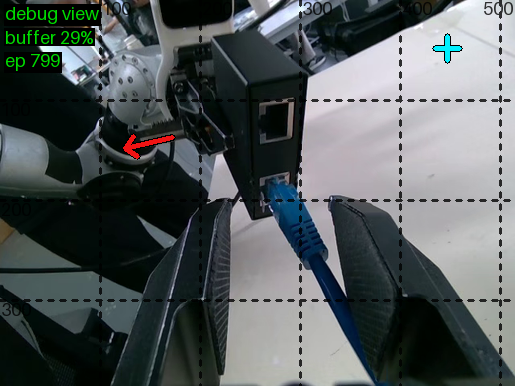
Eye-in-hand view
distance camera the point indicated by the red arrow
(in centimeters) 32.0
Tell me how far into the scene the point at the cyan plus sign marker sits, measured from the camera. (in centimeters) 41.1
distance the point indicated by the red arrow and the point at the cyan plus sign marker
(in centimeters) 41.8
